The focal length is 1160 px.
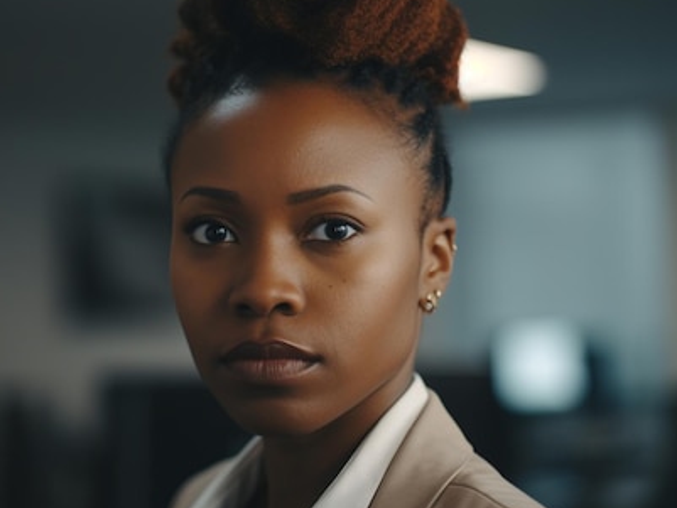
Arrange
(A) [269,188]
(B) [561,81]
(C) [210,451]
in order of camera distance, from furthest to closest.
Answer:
(B) [561,81] > (C) [210,451] > (A) [269,188]

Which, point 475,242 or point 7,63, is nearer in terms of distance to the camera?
point 7,63

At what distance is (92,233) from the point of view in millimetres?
3509

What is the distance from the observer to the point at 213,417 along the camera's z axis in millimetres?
2344

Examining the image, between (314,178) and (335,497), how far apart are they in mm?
290

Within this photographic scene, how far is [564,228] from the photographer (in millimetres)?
4480

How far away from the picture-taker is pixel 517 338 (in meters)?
4.35

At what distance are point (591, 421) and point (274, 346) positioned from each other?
3366 mm

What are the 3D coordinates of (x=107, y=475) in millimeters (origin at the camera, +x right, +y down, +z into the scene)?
(-650, 622, 3244)

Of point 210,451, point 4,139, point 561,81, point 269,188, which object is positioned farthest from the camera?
point 561,81

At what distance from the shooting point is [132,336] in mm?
3665

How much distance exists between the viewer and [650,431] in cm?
420

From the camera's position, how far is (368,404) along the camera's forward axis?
3.61 feet

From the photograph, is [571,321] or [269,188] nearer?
[269,188]

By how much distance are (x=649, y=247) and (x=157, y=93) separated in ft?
6.27

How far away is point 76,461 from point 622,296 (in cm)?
220

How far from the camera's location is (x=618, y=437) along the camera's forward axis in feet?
13.5

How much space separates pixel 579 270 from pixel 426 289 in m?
3.45

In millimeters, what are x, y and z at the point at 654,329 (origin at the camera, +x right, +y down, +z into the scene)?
(1220, 294, 4490)

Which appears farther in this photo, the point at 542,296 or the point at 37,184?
the point at 542,296

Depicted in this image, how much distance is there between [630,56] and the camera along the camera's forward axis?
4.08m

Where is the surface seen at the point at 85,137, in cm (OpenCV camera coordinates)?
(-79, -36, 360)

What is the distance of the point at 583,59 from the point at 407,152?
3159 millimetres
